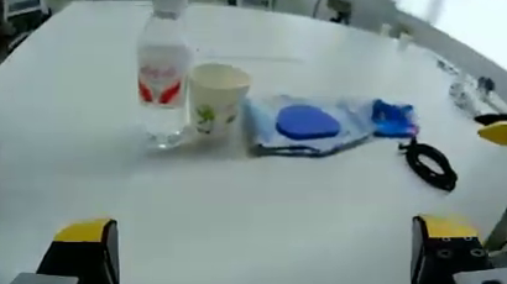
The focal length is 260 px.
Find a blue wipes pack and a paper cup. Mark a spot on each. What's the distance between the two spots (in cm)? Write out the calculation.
Blue wipes pack: pixel (392, 119), depth ≈ 45.5 cm
Paper cup: pixel (215, 95), depth ≈ 28.3 cm
Gap in the image plane ≈ 30.6 cm
Depth gap = 45.5 - 28.3 = 17.2 cm
Total distance = √(gap in the image plane² + depth gap²) = √(30.6² + 17.2²) = 35.1 cm
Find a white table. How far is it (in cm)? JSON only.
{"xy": [244, 200], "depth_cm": 25.9}
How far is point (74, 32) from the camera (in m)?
0.546
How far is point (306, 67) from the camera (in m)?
0.628
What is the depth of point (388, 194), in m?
0.304
